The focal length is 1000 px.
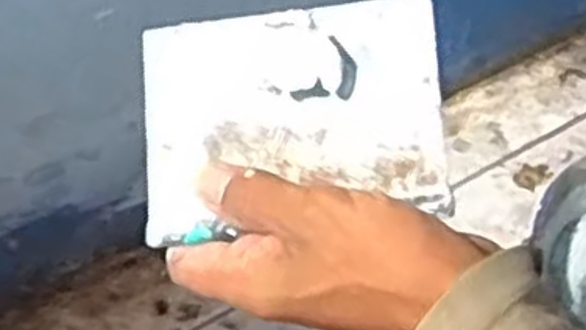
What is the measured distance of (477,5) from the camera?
0.825 metres

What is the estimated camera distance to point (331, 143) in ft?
1.289

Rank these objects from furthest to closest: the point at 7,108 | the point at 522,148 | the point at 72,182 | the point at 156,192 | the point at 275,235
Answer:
the point at 522,148 > the point at 72,182 > the point at 7,108 > the point at 156,192 > the point at 275,235

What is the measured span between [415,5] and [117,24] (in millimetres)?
305

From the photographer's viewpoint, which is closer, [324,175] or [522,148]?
[324,175]

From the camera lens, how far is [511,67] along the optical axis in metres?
0.912

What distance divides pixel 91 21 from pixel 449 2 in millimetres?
305

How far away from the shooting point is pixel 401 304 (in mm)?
342

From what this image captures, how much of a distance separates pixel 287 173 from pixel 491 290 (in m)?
0.099

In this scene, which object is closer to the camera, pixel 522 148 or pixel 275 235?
pixel 275 235

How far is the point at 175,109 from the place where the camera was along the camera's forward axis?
41.1 cm

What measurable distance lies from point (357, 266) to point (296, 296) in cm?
2.6

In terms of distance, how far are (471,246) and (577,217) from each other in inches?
19.65

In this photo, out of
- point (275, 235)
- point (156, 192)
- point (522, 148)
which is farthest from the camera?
point (522, 148)

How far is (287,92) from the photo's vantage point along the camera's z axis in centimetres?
39.7

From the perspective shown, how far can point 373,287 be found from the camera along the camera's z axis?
1.127ft

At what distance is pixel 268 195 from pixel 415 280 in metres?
0.065

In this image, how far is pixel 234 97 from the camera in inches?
15.94

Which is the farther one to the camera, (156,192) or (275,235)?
(156,192)

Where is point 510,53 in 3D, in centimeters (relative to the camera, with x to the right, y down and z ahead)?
(19.4, -10.0, 88.6)

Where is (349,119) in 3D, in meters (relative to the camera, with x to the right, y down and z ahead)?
(0.022, -0.018, 0.393)

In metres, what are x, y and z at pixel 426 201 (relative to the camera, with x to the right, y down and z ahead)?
(0.050, 0.014, 0.377)

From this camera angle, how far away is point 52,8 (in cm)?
62.5
